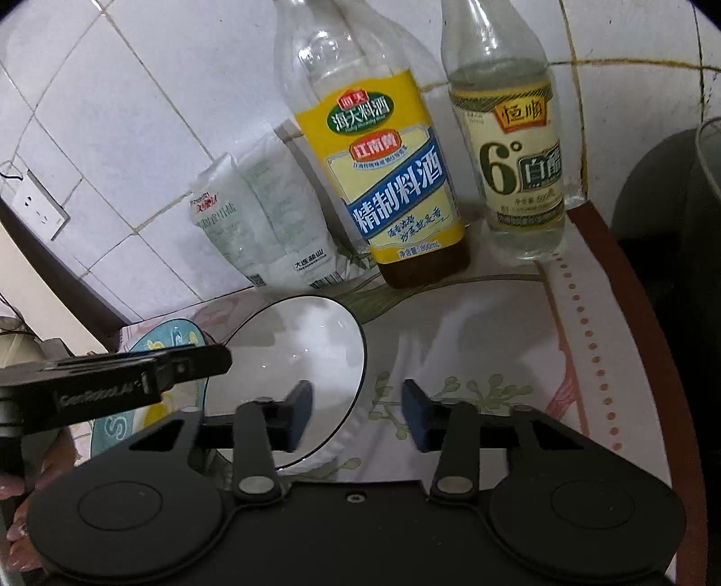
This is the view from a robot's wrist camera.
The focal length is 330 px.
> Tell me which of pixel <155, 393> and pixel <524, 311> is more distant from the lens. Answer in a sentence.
The farther one is pixel <524, 311>.
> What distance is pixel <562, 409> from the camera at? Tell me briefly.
16.2 centimetres.
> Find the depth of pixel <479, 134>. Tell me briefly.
Looks like 17.2 centimetres.
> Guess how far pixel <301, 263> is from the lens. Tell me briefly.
Maybe 27.3 centimetres.
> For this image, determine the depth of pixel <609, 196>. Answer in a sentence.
It's roughly 23.3 centimetres from the lens.
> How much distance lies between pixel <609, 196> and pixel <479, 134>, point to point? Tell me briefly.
17.3 centimetres or so.
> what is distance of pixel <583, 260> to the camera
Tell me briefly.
About 20.9 centimetres from the camera.
